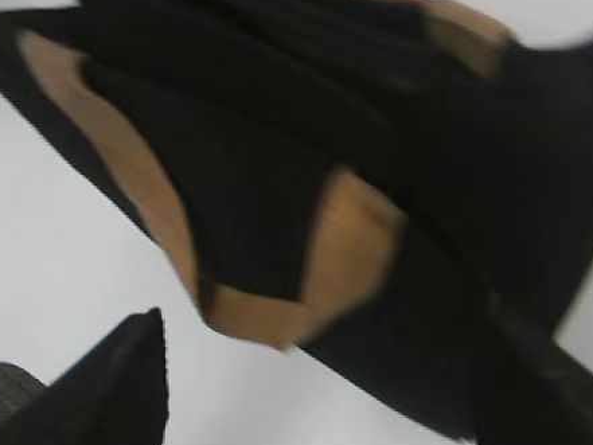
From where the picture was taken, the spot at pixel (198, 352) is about 39.2cm away.
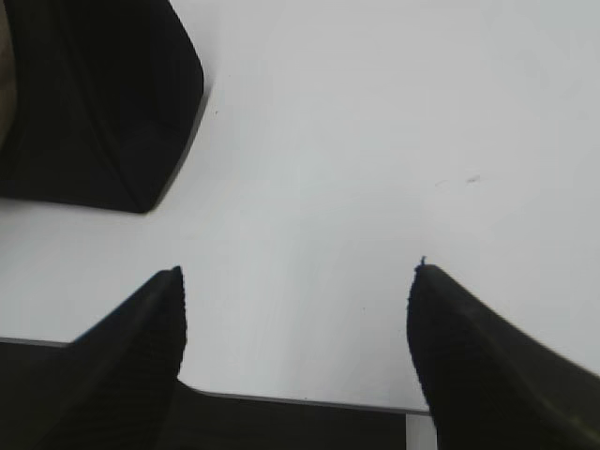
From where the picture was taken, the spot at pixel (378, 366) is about 31.0cm away.
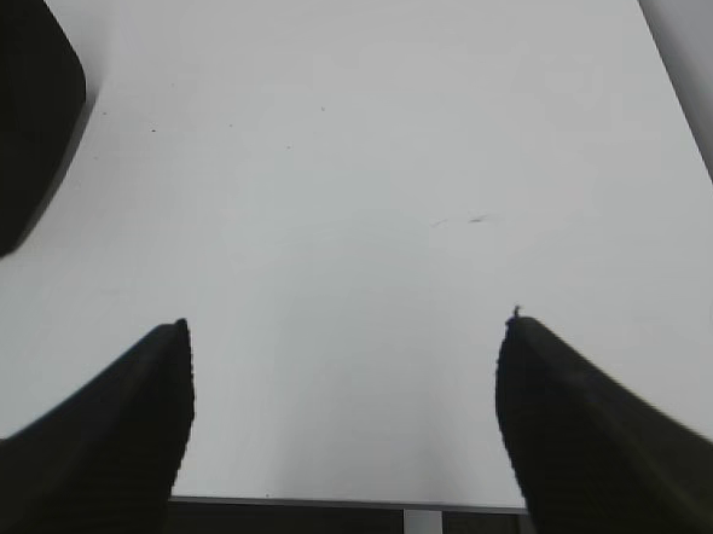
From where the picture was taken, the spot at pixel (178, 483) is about 30.5cm away.
